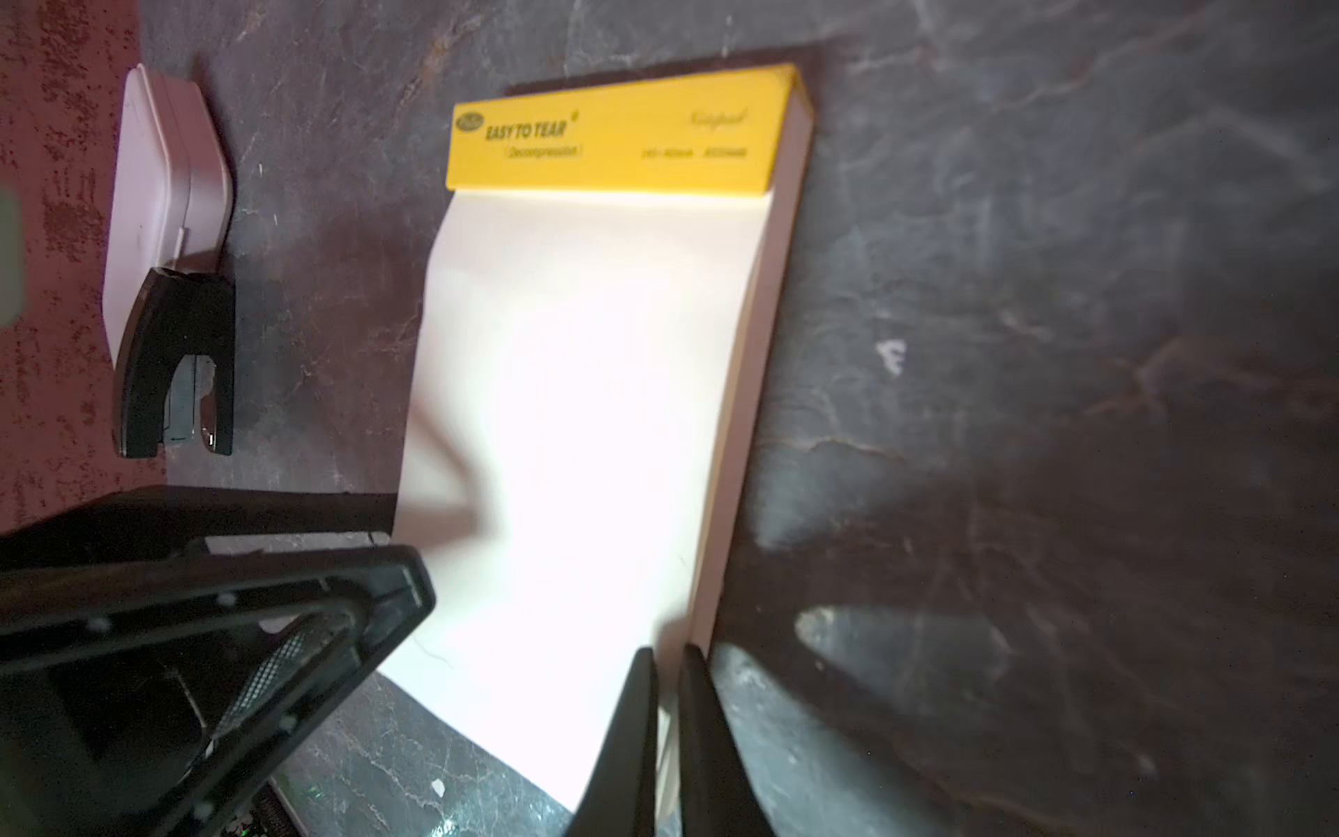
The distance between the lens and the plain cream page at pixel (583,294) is 9.9 cm.
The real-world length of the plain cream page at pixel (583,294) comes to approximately 13.0 cm.
